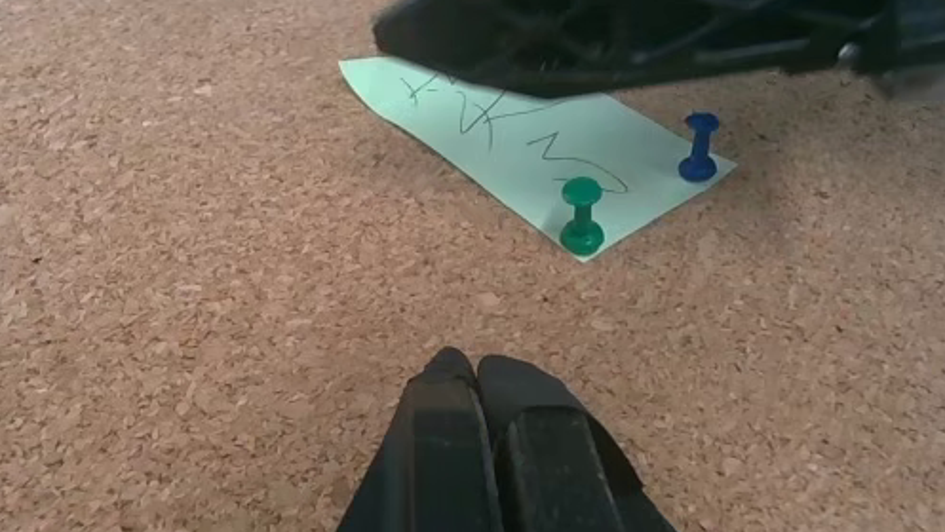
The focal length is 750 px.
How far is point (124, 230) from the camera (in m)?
0.13
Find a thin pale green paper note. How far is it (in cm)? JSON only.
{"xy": [518, 143], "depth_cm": 16.1}
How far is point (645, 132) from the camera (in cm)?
16.8
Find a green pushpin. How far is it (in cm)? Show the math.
Position in the image: (580, 236)
Opposite edges: (582, 177), (582, 255)
Size in the image = 255 - 177 = 78 px
Real size: about 1.4 cm
Depth = focal length * real size / size in the image = 750 * 1.4 / 78 = 13.5 cm
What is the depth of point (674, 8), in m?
0.11
